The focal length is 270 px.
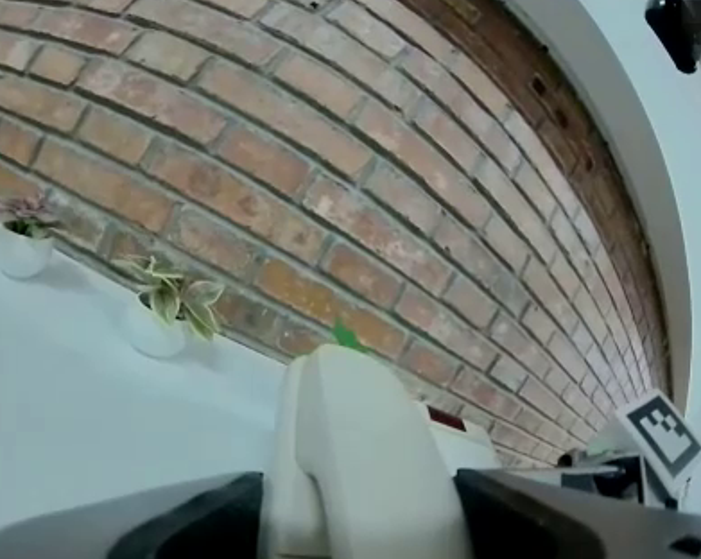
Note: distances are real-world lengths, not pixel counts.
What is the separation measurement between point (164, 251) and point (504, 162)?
1.590 feet

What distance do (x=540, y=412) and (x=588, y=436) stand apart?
0.412m

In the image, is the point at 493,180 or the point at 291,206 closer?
the point at 291,206

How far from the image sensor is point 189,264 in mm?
298

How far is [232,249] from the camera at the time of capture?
1.013 feet

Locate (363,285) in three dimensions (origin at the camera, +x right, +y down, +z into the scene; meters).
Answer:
(0.016, 0.008, 0.353)

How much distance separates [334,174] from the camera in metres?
0.328

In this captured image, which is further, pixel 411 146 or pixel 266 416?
pixel 411 146

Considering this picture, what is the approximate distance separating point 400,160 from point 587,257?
0.453 metres

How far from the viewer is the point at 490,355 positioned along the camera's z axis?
0.427m

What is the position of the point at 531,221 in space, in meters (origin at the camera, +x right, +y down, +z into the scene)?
(0.301, -0.110, 0.412)

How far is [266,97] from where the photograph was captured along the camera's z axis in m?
0.298

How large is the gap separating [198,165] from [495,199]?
15.84 inches

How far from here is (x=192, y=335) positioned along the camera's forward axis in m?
0.200

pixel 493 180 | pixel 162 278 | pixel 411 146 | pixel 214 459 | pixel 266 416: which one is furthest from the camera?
pixel 493 180

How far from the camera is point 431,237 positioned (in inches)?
14.53

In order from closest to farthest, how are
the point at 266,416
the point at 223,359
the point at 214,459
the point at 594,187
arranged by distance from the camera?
the point at 214,459, the point at 266,416, the point at 223,359, the point at 594,187

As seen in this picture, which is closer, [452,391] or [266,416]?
[266,416]

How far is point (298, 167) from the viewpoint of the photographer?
31.7cm

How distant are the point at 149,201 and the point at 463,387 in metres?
0.533

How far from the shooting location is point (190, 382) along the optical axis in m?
0.195

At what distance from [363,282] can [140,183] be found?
0.968 ft

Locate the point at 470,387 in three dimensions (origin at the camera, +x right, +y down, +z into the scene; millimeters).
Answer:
(216, 187, 426)
